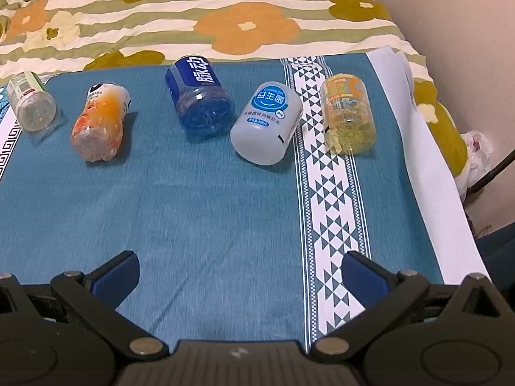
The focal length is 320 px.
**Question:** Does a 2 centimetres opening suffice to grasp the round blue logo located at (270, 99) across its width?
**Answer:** no

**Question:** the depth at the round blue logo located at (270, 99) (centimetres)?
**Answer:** 32.1 centimetres

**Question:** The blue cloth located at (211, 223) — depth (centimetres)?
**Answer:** 31.3 centimetres

